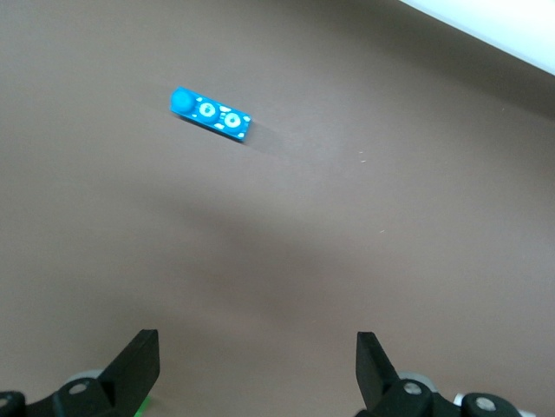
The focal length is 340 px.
1. depth from camera for the surface at (82,336)
A) 0.478m
B) 0.976m
A)
2. What is the Euclidean distance between the surface at (211,265) and the blue brick at (211,114)?
A) 0.595m
B) 1.013m
C) 0.205m
D) 0.349m
C)
3. Tell me how far into the scene the blue brick at (211,114) sits, measured from the camera.
A) 0.399m
B) 0.217m
A)
4. Depth reading at the surface at (61,15)?
A) 0.239m
B) 0.424m
C) 0.752m
B)
5. How far off is the surface at (384,110) from whoever took this picture?
A) 0.454m
B) 0.697m
A)
6. How much is the distance from the surface at (159,201) to the surface at (384,110)?
A) 0.525m
B) 0.208m
C) 0.836m
D) 0.330m
D)
7. Quick one: depth of the surface at (77,230)?
A) 0.276m
B) 1.262m
C) 0.760m
D) 0.458m
D)
